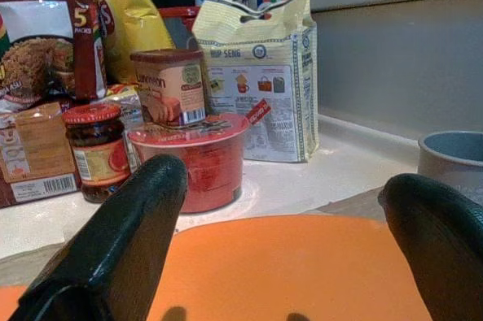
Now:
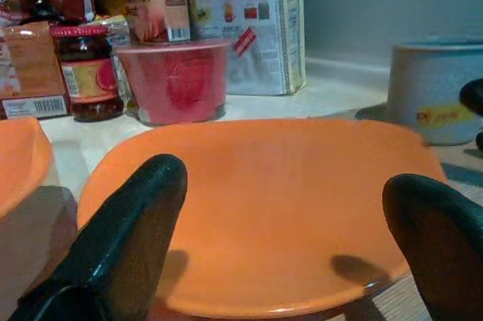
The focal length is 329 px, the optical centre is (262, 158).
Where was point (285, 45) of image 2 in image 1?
[300, 115]
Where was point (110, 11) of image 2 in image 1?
[120, 80]
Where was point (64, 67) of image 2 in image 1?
[76, 151]
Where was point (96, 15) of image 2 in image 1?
[107, 90]
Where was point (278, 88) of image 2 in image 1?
[293, 156]
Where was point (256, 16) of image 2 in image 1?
[270, 89]
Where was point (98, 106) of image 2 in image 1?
[110, 188]
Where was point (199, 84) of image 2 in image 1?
[216, 172]
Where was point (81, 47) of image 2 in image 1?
[95, 133]
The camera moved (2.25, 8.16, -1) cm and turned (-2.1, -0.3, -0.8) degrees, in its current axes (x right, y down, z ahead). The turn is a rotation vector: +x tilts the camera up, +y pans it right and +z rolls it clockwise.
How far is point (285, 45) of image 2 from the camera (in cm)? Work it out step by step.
In image 1: (300, 115)
Lens distortion: small
Without the rotation = (300, 115) rotated by (2.1, 0.3, 0.8) degrees = (303, 103)
Disparity in y = 103 - 45 = 58 px
Pixels from centre = 103 - 158 = -55 px
Depth = (focal length · move down - pixels from centre · move ahead) / disparity = (329 · 8.16 - (-55) · (-1)) / 58 = (2684.64 - 55) / 58 = 2629.64 / 58 = 45.3 cm
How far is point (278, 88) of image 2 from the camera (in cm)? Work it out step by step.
In image 1: (293, 156)
Lens distortion: small
Without the rotation = (293, 156) rotated by (2.1, 0.3, 0.8) degrees = (295, 144)
Disparity in y = 144 - 88 = 56 px
Pixels from centre = 144 - 158 = -14 px
Depth = (focal length · move down - pixels from centre · move ahead) / disparity = (329 · 8.16 - (-14) · (-1)) / 56 = (2684.64 - 14) / 56 = 2670.64 / 56 = 47.7 cm
